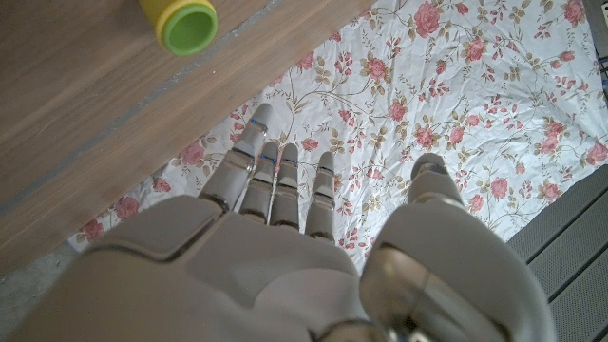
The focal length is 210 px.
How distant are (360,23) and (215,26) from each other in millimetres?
516

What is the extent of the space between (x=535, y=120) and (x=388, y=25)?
0.561m

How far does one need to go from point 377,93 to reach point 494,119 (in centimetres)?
39.0

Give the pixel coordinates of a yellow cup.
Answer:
[179, 22]

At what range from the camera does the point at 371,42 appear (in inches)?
23.02

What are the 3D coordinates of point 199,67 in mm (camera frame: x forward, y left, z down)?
(299, 154, -145)

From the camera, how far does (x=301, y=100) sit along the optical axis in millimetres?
570

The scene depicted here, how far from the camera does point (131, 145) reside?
1.141ft

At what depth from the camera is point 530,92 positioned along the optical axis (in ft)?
2.204

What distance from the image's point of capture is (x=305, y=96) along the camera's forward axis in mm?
571

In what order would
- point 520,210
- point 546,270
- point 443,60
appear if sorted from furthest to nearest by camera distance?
point 546,270
point 520,210
point 443,60

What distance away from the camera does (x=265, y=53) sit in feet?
1.296

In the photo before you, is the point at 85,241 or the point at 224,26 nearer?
the point at 224,26

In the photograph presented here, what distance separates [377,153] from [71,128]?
1.979 ft

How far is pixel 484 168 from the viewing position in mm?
669

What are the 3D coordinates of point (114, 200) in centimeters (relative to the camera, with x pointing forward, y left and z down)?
(49.9, 45.7, 4.9)

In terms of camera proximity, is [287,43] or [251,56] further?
[287,43]

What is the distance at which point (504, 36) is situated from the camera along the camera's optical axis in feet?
2.110
